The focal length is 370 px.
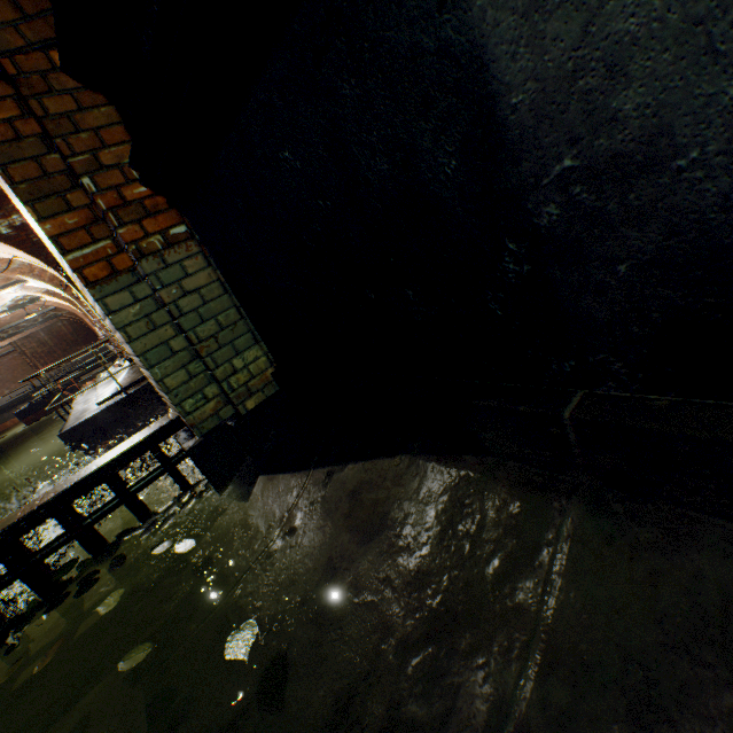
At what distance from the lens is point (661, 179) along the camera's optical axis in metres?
0.63

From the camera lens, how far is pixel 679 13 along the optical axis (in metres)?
0.52

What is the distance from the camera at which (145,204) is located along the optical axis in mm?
2092

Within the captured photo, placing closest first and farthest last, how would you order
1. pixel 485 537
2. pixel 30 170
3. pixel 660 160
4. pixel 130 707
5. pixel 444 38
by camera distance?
1. pixel 660 160
2. pixel 444 38
3. pixel 485 537
4. pixel 130 707
5. pixel 30 170

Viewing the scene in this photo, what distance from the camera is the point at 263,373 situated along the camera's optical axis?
2.53m

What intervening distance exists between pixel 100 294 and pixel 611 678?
2670mm

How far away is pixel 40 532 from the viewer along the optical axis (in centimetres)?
1879

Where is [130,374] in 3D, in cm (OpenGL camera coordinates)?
(-649, -23, -1010)

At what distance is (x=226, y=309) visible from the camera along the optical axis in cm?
237

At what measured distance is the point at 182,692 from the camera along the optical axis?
1.40 meters

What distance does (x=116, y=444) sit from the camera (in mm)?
8616

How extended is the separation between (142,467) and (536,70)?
14.5 feet

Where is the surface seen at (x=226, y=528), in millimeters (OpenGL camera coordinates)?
(-809, -937, -2128)

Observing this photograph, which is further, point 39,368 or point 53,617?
point 39,368

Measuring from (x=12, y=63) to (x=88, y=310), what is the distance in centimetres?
1523

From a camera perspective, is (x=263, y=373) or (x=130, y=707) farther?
(x=263, y=373)

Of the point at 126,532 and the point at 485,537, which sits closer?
the point at 485,537

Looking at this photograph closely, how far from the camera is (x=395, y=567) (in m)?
1.27

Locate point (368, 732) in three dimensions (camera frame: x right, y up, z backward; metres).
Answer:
(0.01, -0.99, -0.99)

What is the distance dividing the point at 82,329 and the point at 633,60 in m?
37.4

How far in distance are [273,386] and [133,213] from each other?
1296 mm

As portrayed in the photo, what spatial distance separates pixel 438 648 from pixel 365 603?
1.04 ft

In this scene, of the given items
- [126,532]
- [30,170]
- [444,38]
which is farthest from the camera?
[126,532]
